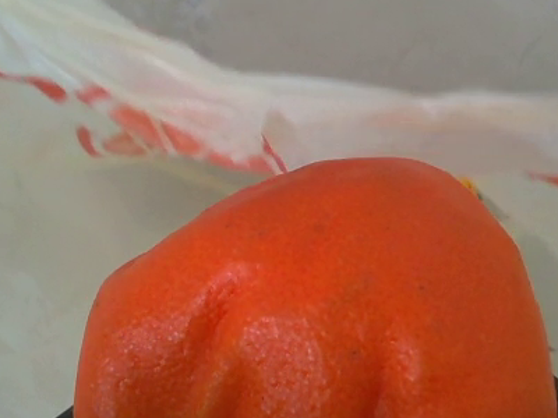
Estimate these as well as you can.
Work out how much farther the spot at pixel (29, 218) lies from the camera than the spot at pixel (119, 336) does. Report lengths in m. Answer in JSON. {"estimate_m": 0.295}
Work out how much farther the spot at pixel (55, 381) lies from the camera than the spot at pixel (169, 280) does. Report lengths in m. Answer in JSON. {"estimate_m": 0.260}
Work out how much farther the spot at pixel (152, 155) lies from the camera than the spot at pixel (410, 279) does. Report lengths in m. Answer in JSON. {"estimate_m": 0.291}
How far is the spot at pixel (391, 325) from where the picture was taken? Report lengths in m. Answer in JSON. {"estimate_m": 0.073}
The spot at pixel (152, 155) is how far from the spot at pixel (29, 218)? Report lengths in m. Answer in JSON. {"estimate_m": 0.091}
